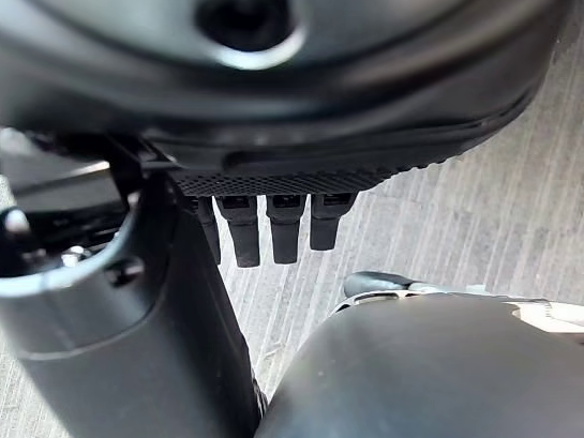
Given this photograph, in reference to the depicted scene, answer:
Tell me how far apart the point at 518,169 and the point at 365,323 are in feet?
1.999

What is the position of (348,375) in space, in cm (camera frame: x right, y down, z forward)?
(1.6, 4.5, 9.3)

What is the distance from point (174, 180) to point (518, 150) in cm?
68.3

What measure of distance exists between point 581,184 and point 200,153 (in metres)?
0.745

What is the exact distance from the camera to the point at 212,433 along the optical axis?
68 millimetres

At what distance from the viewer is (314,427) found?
0.077 metres

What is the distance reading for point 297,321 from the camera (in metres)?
0.600

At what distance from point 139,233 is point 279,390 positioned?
2.85 inches

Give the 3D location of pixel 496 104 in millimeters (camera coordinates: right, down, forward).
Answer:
(37, -21, 62)

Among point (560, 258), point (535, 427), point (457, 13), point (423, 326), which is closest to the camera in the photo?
point (457, 13)

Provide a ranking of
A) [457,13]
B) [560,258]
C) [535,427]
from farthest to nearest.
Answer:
[560,258] > [535,427] > [457,13]

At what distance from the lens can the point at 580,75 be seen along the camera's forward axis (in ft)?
1.956

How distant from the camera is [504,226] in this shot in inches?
23.31

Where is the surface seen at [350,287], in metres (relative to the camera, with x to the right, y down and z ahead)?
(0.097, 0.115, 0.541)

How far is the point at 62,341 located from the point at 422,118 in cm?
7.0

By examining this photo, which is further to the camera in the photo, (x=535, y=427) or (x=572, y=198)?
(x=572, y=198)

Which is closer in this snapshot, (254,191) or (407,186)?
(254,191)

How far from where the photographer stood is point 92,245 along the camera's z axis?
0.056 metres

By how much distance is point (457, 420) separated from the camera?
3.15 inches

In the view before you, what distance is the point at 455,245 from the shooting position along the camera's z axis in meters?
0.594

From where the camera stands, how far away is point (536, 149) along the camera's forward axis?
595 millimetres

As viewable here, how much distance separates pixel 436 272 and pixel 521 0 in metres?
0.604

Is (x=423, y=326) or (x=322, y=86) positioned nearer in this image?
(x=322, y=86)
